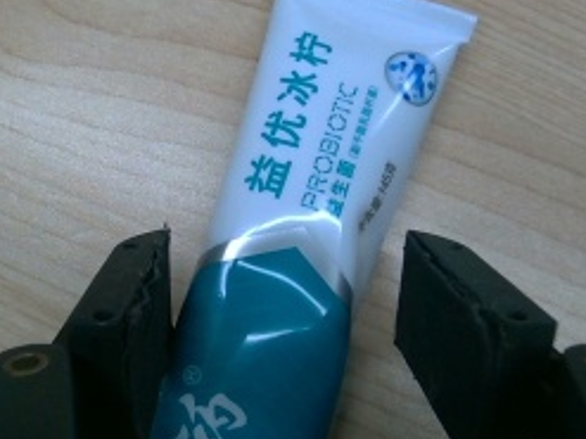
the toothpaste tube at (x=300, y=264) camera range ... 9.9 centimeters.
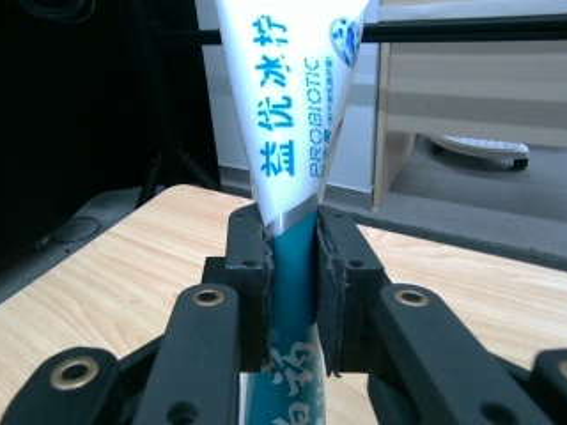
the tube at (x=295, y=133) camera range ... 9.0 centimeters.
